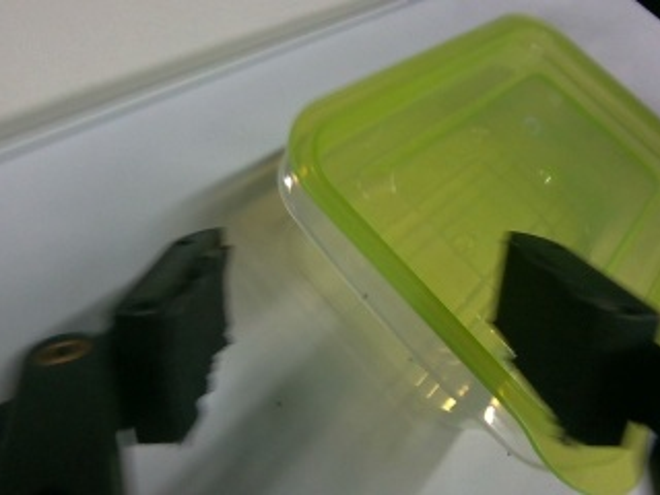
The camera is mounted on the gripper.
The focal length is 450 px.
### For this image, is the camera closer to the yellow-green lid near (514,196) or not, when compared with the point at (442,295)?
No

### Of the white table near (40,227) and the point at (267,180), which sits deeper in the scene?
Of the pair the white table near (40,227) and the point at (267,180), the one farther out is the point at (267,180).

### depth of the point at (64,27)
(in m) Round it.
From the viewpoint of this photo, the point at (64,27) is 0.15m away.

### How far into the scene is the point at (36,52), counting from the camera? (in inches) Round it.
From the lens, the point at (36,52) is about 5in away.

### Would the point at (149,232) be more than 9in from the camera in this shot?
No

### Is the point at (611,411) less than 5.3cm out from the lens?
No

